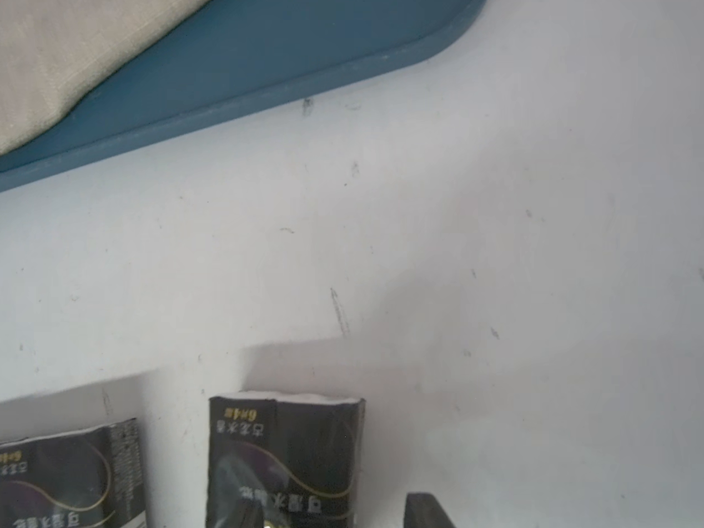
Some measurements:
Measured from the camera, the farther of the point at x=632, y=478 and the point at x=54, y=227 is the point at x=54, y=227.
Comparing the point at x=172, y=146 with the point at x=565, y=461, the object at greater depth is the point at x=172, y=146.
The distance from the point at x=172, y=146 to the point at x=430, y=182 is 10.1cm.
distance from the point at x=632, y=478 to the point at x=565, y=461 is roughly 1.8cm
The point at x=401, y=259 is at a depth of 13.4cm.
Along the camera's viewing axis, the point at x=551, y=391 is 12.5cm out.
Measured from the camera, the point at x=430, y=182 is 13.8cm away.
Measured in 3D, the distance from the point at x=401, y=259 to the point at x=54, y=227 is 14.4cm.
